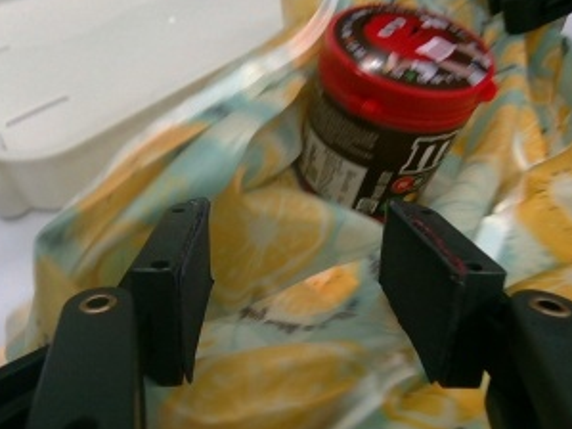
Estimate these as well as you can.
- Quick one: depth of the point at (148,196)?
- About 11.6 cm
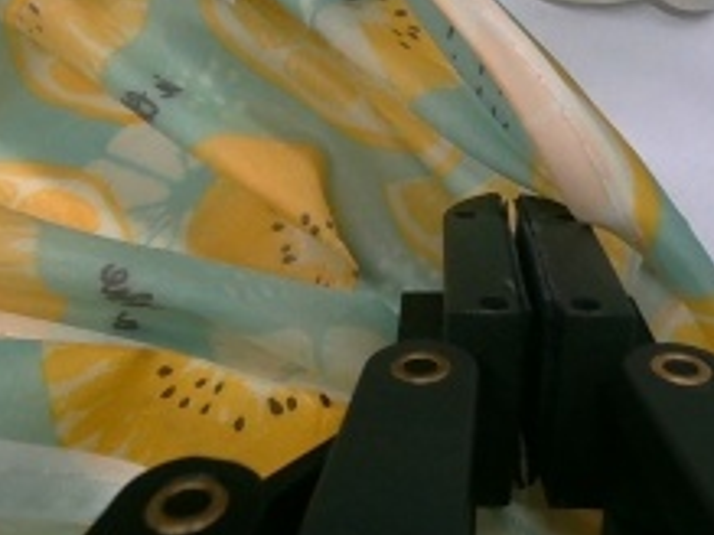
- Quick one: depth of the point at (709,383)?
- About 6.4 cm
